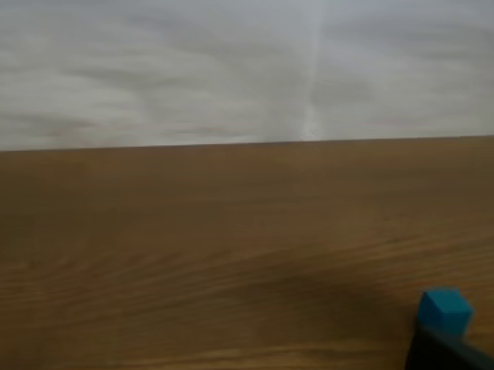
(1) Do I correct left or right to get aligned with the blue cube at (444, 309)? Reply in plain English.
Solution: The answer is right.
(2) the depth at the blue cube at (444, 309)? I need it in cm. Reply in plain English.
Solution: Depth: 32.0 cm.
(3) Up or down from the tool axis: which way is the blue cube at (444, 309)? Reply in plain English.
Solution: Move the gripper down.
